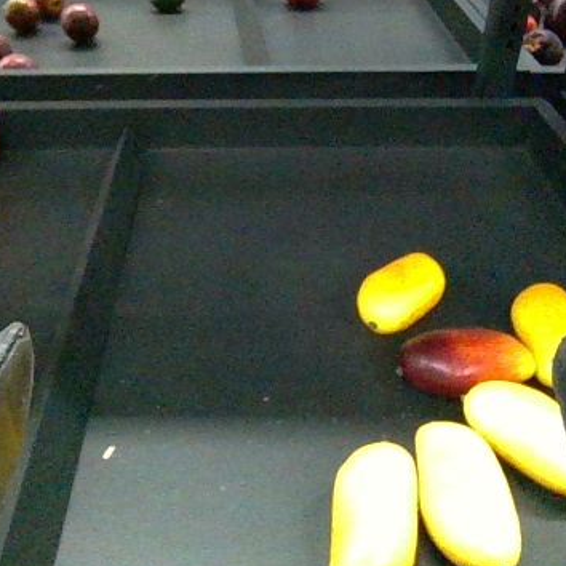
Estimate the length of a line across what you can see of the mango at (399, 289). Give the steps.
Actual span ≈ 6.5 cm
Edge pixels: (387, 264), (415, 322)
Span in the image = √((415 - 387)² + (322 - 264)²) = 64 px
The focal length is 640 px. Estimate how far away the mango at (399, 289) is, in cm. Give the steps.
Distance = focal length × actual span / span in the image = 640 × 6.5 / 64 = 65.0 cm
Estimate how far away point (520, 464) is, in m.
0.509
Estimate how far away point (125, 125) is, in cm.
95.1
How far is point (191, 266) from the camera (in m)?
0.744
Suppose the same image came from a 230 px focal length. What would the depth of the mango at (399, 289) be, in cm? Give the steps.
Distance = focal length × actual span / span in the image = 230 × 6.5 / 64 = 23.4 cm
